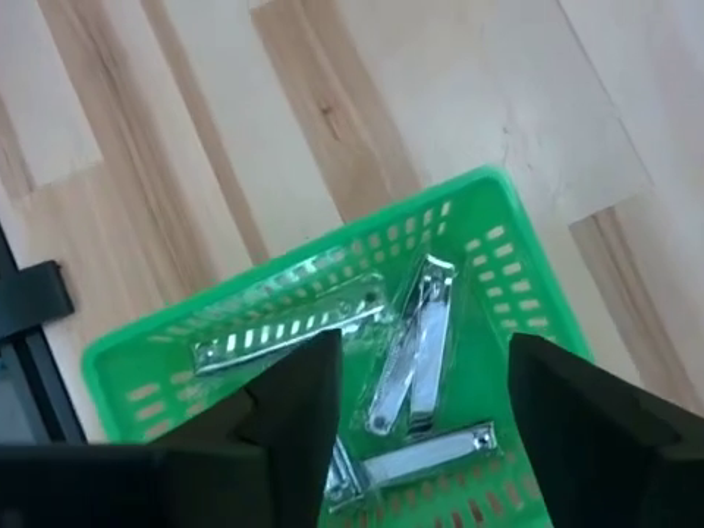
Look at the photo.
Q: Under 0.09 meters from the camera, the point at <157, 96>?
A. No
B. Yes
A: A
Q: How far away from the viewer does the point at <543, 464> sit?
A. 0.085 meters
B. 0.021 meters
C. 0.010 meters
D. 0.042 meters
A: A
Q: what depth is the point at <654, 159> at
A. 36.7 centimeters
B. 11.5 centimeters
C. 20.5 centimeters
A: C
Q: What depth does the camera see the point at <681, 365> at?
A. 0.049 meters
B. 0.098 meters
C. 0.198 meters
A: C
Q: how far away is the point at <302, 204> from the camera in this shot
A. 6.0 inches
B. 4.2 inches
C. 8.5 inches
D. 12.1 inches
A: C
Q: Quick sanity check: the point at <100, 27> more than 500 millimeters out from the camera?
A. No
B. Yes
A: A
